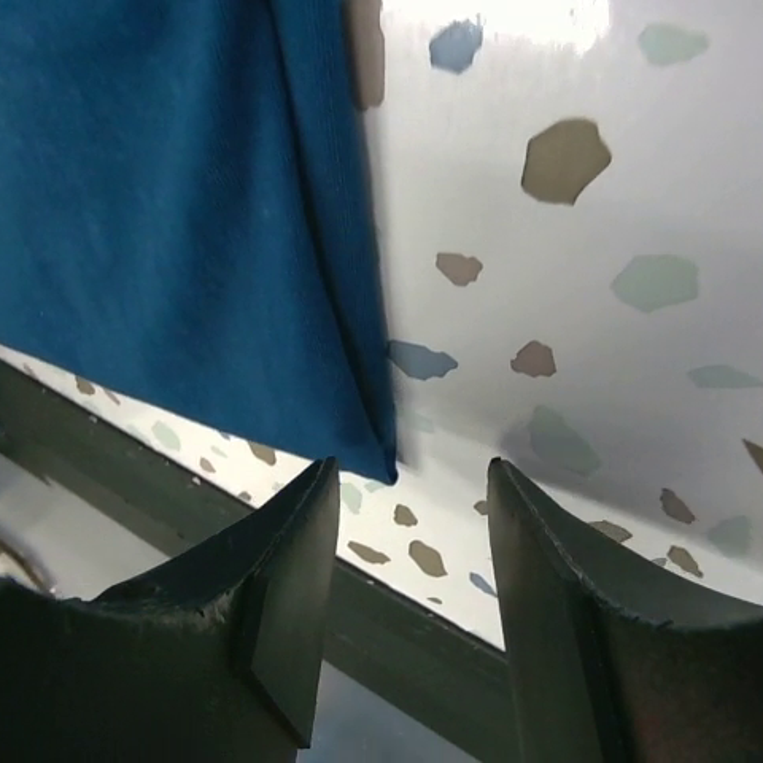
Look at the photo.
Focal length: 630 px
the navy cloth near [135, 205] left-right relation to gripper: left
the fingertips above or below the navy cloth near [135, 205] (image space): below
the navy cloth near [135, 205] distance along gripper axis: 39 mm
